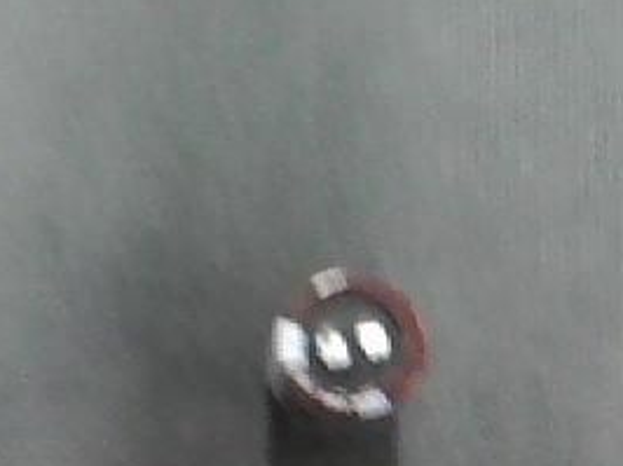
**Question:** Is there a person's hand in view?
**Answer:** No, there's no hand in view.

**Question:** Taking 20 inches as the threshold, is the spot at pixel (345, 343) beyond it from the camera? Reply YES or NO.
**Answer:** NO.

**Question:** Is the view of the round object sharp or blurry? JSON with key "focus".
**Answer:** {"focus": "blurry"}

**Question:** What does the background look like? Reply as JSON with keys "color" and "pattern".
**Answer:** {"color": "grey", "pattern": "mostly plain"}

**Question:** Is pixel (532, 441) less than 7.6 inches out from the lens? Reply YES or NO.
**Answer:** NO.

